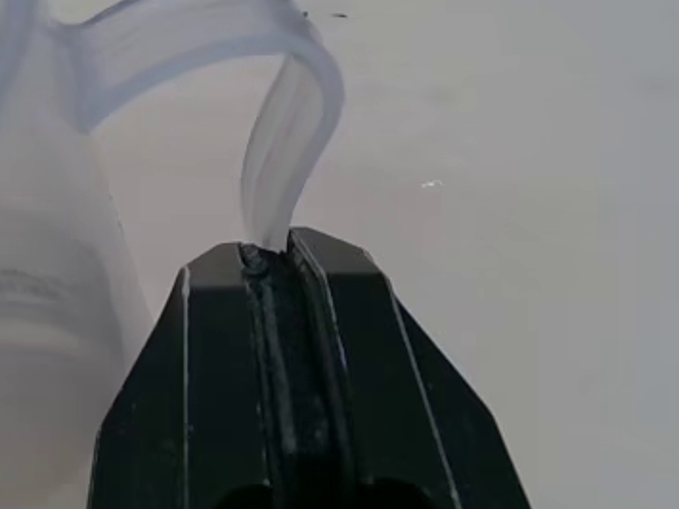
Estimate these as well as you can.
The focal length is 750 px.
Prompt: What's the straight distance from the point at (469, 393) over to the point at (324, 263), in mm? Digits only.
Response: 20

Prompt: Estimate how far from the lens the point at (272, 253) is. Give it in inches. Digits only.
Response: 3.3

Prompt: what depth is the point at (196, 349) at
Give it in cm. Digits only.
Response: 6.6

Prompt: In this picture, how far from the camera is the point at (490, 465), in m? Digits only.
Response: 0.063

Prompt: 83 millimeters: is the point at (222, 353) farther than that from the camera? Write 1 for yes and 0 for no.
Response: 0

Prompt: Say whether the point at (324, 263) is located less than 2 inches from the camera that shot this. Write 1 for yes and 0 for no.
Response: 0

